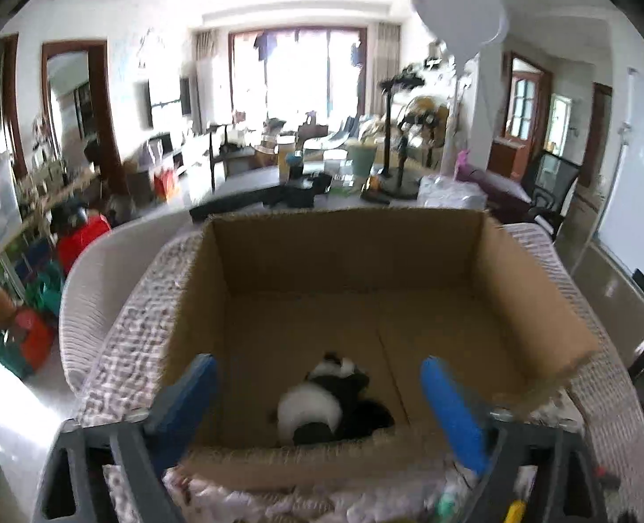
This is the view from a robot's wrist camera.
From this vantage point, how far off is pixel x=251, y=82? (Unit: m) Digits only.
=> 3.67
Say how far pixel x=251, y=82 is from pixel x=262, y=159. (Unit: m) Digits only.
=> 2.55
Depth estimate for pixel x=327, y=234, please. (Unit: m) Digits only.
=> 0.28
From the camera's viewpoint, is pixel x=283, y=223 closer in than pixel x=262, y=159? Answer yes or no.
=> yes
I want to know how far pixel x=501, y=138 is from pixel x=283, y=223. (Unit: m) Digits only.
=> 3.00
